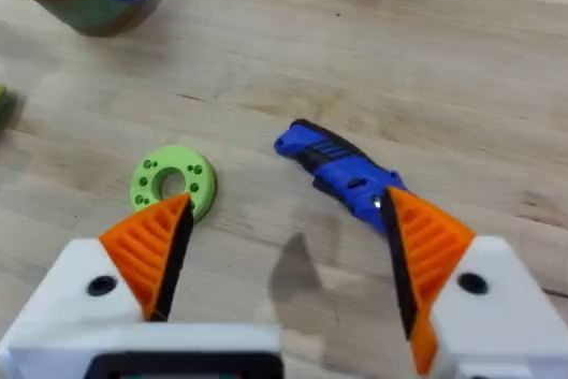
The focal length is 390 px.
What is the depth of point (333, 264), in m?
0.38
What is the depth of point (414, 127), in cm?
40.1
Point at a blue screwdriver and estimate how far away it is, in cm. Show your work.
Pixel: (340, 176)
Edges: (325, 193), (355, 147)
Apparent size = √((355 - 325)² + (193 - 147)²) = 55 px
True size ≈ 5.2 cm
Distance from the camera = focal length · true size / apparent size = 390 · 5.2 / 55 = 36.9 cm
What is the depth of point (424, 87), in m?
0.41
